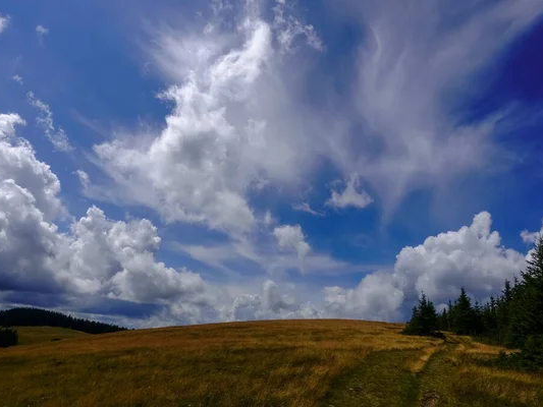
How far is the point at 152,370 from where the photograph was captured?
23.6 m

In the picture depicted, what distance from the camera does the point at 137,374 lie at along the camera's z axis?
22628mm

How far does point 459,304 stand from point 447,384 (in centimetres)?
6436

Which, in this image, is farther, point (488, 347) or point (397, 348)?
point (488, 347)

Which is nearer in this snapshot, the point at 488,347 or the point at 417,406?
the point at 417,406

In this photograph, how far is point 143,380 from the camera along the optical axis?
21300 mm

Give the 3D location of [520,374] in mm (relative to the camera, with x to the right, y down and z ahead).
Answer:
(15153, 10555, 21987)

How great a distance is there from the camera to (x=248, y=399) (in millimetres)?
16567

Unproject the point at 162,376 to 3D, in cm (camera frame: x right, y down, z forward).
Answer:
(-679, 1085, 2157)

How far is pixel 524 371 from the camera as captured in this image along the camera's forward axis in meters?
23.6

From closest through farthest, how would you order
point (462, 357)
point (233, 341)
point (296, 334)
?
point (462, 357) < point (233, 341) < point (296, 334)

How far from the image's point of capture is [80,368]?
2626cm

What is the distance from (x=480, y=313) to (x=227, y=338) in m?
61.5

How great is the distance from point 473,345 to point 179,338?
3922cm

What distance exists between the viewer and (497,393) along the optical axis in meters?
17.5

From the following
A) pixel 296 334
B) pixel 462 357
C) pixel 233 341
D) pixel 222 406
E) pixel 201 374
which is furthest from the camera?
pixel 296 334

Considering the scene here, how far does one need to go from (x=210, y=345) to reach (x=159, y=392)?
16.6 metres

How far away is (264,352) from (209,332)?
31225 mm

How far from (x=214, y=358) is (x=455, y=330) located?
2722 inches

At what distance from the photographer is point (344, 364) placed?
23475mm

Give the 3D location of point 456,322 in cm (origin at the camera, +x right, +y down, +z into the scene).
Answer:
(3933, 2548, 7613)

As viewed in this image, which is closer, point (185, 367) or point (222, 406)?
point (222, 406)

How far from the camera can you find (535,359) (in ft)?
80.2
